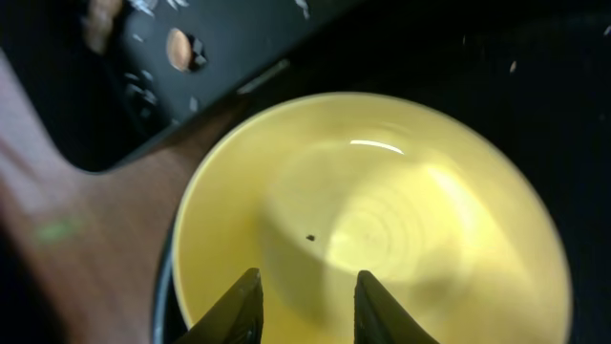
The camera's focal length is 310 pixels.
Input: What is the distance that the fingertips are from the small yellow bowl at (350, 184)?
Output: It's 45 mm.
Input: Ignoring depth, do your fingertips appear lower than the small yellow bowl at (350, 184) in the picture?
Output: Yes.
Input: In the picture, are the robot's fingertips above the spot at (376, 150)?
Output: No.
